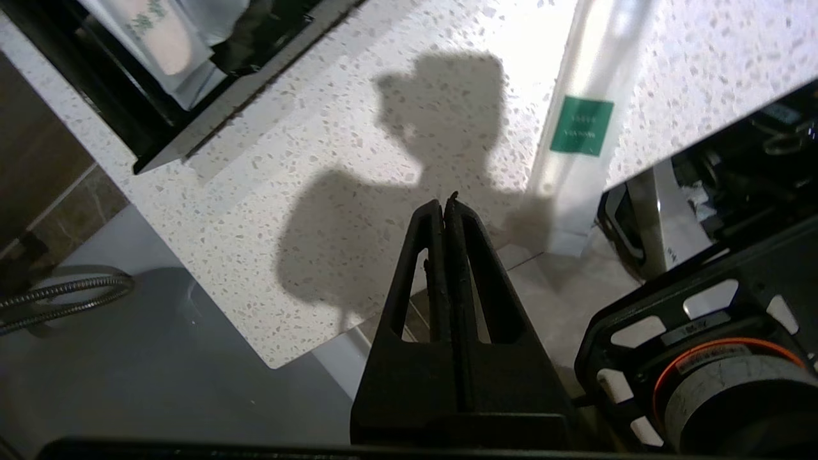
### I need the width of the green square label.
My estimate is 0.027 m.

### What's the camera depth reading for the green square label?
The green square label sits about 0.213 m away.

